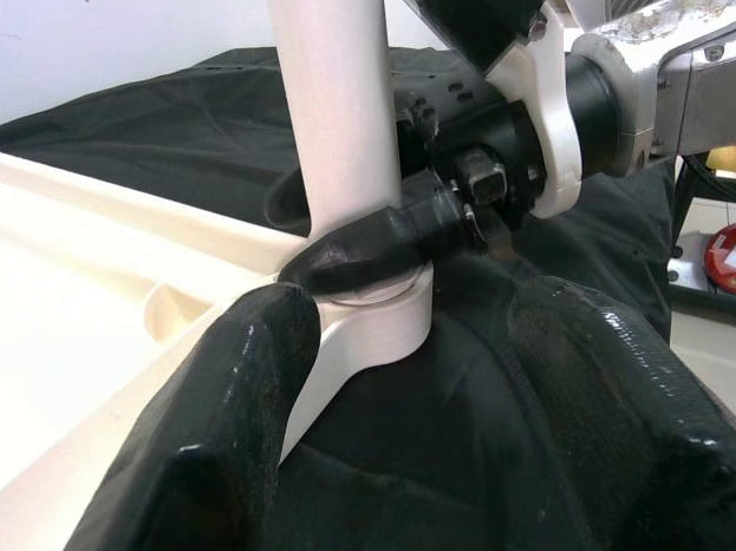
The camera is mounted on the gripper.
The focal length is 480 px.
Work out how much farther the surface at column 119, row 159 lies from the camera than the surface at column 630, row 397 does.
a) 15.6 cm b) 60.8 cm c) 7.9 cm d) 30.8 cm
d) 30.8 cm
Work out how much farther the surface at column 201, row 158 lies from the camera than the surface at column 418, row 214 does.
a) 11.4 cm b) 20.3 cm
b) 20.3 cm
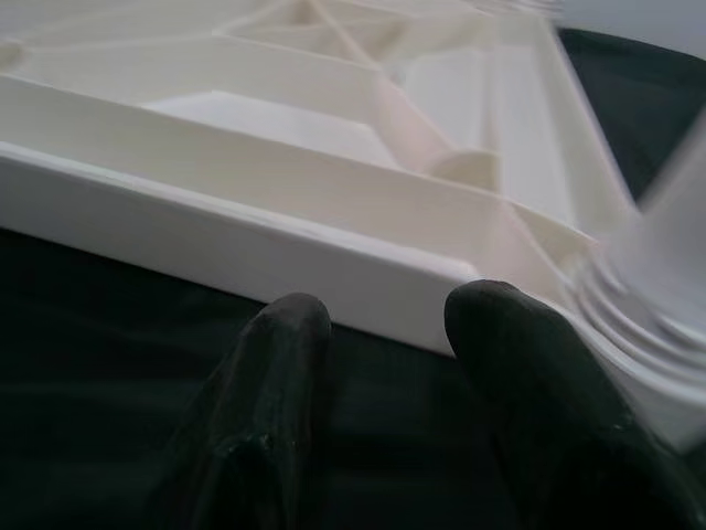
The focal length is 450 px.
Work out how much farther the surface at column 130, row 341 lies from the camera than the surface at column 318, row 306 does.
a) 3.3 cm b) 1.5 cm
a) 3.3 cm
